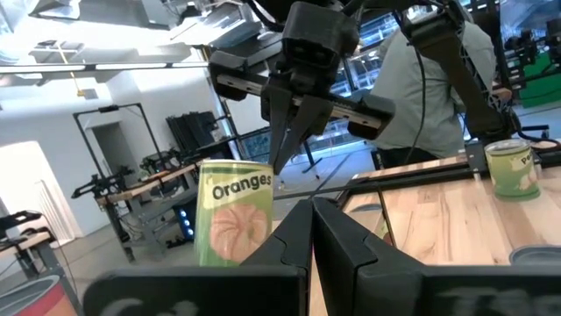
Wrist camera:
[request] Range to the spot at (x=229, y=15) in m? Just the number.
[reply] 4.29
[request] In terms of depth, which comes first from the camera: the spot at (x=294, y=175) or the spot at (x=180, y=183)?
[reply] spot at (x=180, y=183)
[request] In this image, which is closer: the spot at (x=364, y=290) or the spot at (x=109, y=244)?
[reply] spot at (x=364, y=290)
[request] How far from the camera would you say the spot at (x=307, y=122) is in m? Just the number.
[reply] 0.26
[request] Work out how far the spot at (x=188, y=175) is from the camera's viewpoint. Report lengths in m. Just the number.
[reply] 3.94
